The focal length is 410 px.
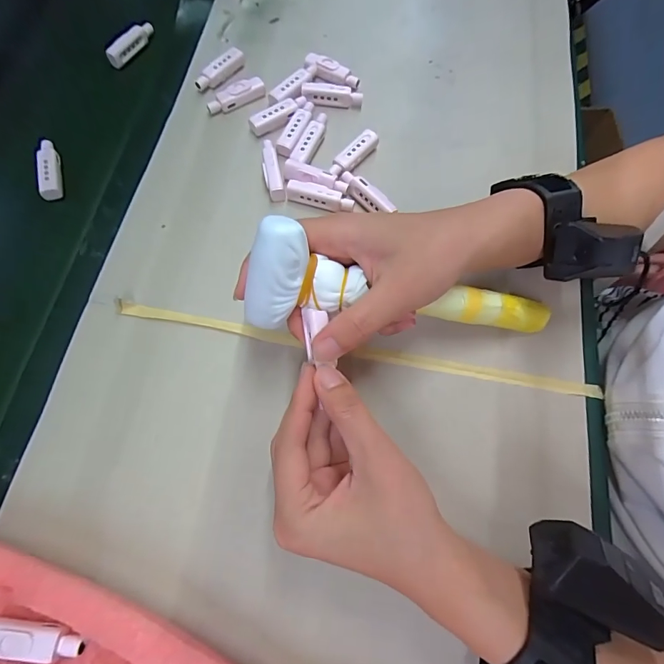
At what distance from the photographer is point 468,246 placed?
0.776ft

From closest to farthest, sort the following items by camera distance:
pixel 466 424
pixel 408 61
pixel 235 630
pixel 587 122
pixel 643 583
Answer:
1. pixel 643 583
2. pixel 235 630
3. pixel 466 424
4. pixel 408 61
5. pixel 587 122

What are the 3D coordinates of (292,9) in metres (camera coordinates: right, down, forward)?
(-0.043, -0.350, 0.445)

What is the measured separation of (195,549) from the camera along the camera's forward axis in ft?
0.837

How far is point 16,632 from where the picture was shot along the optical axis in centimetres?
21.4

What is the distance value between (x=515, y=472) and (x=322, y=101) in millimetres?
352

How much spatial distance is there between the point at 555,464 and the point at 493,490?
5.1 centimetres

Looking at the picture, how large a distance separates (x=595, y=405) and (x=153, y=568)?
0.312 metres

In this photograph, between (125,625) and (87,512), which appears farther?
(87,512)

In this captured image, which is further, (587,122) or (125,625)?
(587,122)

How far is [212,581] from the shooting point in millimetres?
249

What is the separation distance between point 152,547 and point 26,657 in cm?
7.2

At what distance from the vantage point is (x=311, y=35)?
16.84 inches

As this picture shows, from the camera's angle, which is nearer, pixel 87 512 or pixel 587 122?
pixel 87 512

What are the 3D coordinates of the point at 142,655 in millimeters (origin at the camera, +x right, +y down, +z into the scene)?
(-96, 163, 207)

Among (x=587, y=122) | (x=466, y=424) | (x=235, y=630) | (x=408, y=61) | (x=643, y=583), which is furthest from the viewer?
(x=587, y=122)

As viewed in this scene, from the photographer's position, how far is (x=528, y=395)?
293mm

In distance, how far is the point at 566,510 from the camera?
10.66 inches

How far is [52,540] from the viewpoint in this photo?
24.9 centimetres

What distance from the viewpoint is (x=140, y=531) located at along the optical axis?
0.841ft

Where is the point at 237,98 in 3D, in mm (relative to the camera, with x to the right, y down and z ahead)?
(-87, -216, 378)

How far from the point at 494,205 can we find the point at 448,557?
0.202m

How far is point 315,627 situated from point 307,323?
0.179 metres
